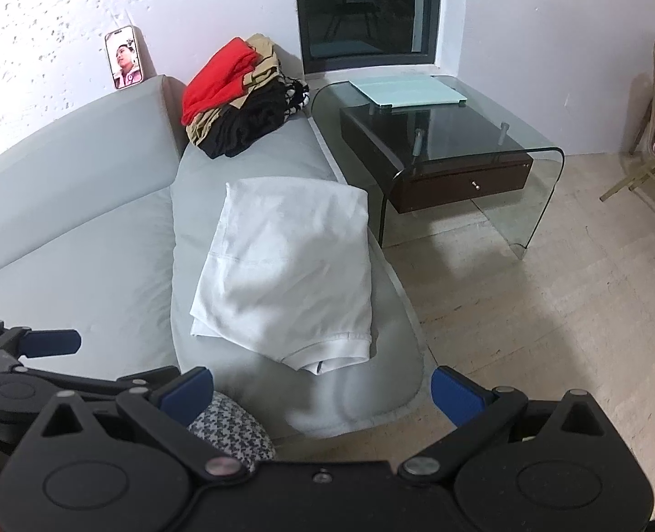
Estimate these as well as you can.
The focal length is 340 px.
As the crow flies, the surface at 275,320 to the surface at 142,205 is 0.512 m.
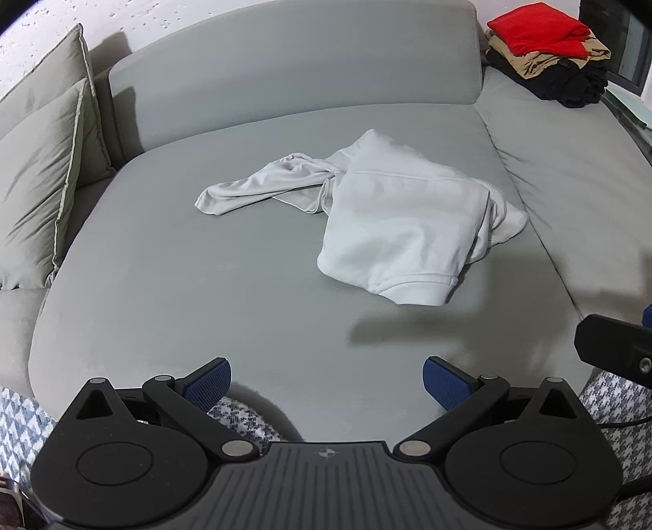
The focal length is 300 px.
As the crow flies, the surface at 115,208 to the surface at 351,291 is 0.497 m.
